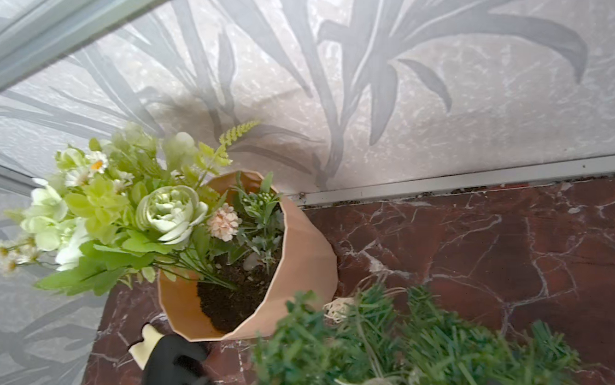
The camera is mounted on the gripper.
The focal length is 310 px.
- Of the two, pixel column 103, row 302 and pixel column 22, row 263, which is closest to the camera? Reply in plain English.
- I'd say pixel column 22, row 263.
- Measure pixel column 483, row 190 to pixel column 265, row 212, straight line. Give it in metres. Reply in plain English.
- 0.305 m or so.
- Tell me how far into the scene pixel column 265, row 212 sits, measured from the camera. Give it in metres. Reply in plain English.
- 0.371 m from the camera.
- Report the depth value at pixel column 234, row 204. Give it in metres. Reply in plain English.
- That's 0.394 m.
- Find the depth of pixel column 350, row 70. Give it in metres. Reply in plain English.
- It's about 0.335 m away.
